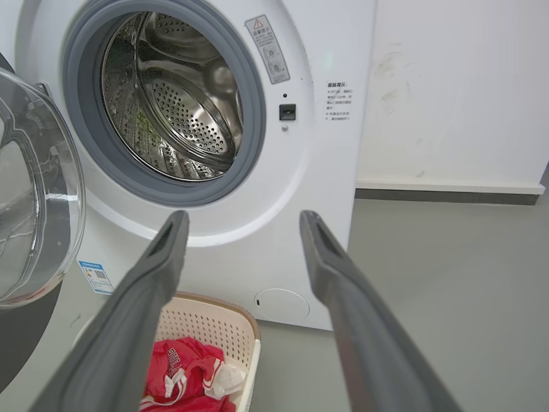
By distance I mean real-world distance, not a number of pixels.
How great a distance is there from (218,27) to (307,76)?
13.0 centimetres

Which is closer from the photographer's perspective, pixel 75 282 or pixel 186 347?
pixel 186 347

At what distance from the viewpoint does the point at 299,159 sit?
0.430 m

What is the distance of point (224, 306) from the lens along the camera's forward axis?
534mm

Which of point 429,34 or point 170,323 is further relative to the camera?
point 429,34

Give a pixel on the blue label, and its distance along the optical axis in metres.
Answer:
(96, 276), 0.656 metres

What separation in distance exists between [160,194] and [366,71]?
0.387 m

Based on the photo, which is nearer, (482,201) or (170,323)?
(170,323)

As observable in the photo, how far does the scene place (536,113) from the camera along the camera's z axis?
0.892 meters

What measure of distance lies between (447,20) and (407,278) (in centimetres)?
69.8

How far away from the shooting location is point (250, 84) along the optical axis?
1.259 ft

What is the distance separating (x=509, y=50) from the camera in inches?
32.02

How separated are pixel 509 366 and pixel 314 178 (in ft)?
1.835

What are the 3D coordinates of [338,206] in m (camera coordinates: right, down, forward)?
(0.096, 0.001, 0.447)

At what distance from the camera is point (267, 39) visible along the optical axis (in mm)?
351

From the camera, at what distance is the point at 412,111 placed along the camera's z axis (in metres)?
0.927

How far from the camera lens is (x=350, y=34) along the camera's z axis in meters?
0.323

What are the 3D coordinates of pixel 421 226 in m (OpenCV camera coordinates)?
(0.469, 0.067, 0.965)
